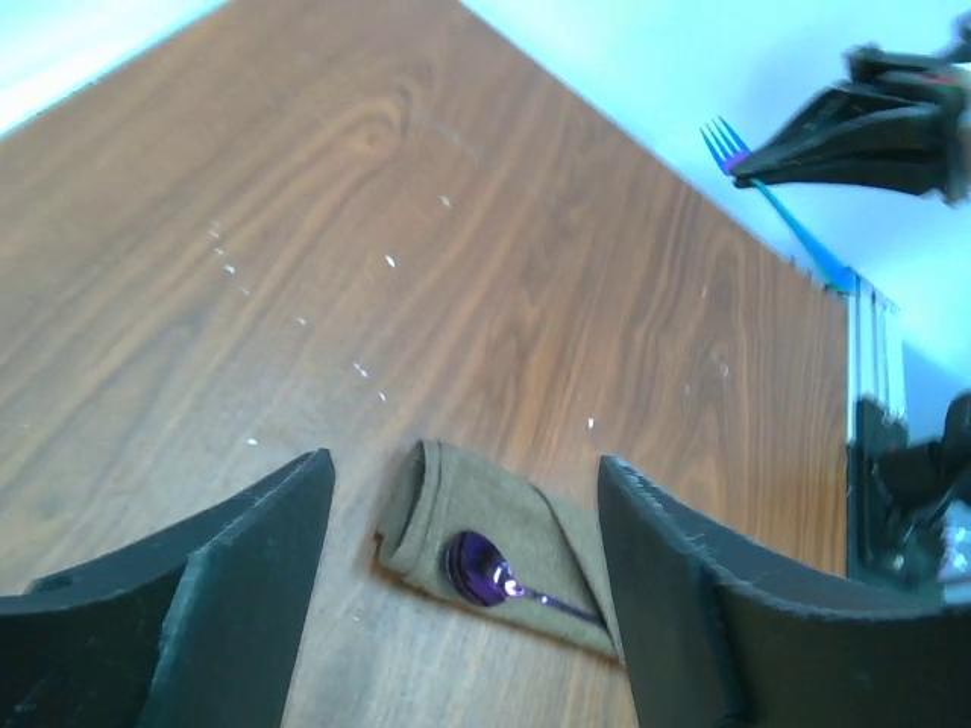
how far from the purple spoon at (477, 567) are the gripper tips right now
Use metres.
Answer:
approx. 0.205 metres
